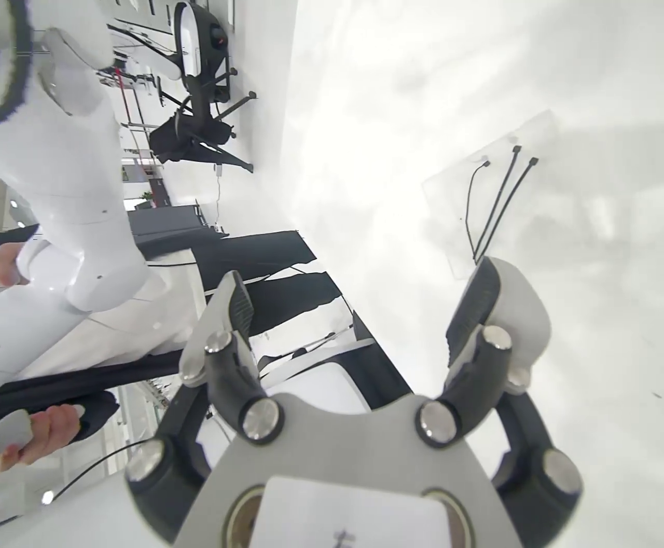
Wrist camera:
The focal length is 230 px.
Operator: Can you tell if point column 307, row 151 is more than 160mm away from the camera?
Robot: yes
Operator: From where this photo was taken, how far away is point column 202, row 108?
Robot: 1975mm
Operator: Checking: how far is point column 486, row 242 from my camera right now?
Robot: 209mm
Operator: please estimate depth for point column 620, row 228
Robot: 147mm
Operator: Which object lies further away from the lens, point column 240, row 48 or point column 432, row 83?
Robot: point column 240, row 48
